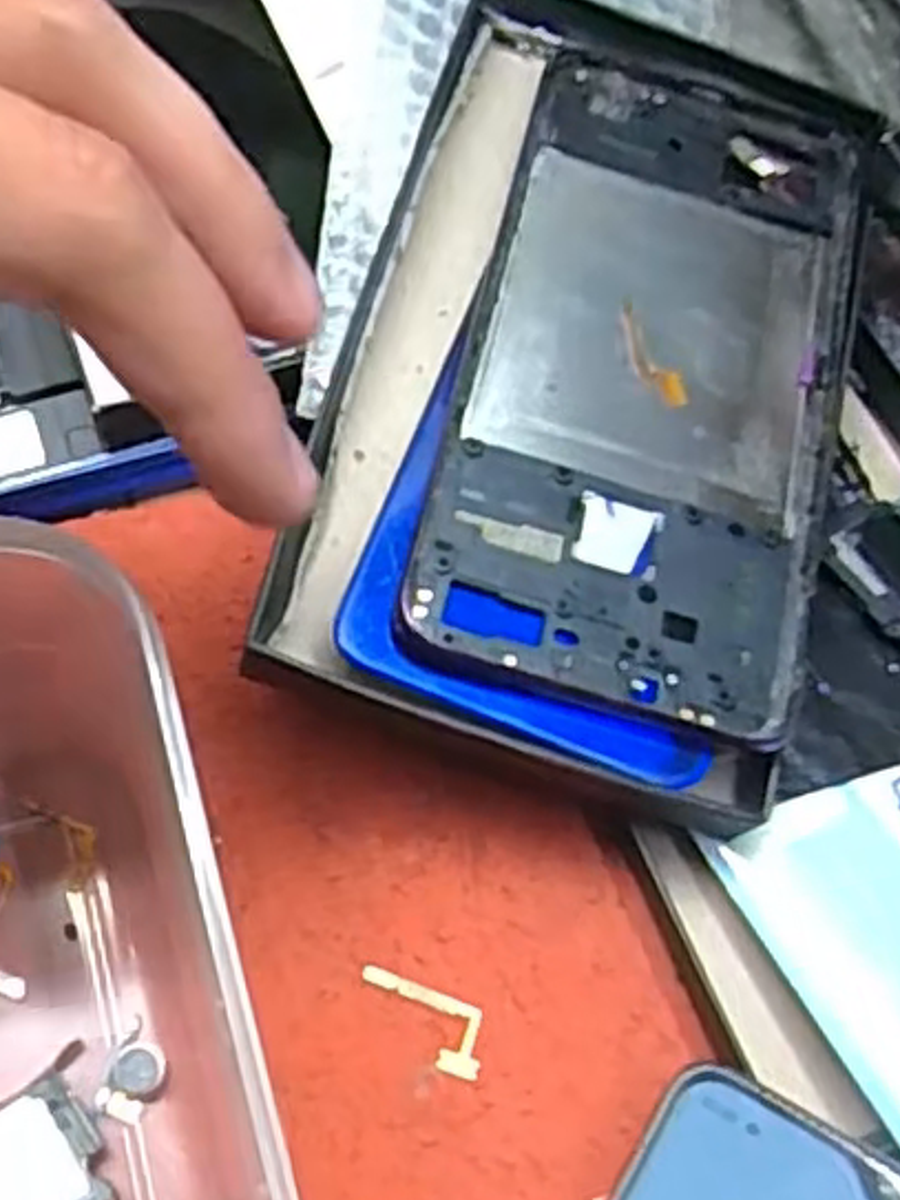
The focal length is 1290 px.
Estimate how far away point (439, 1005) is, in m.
0.233
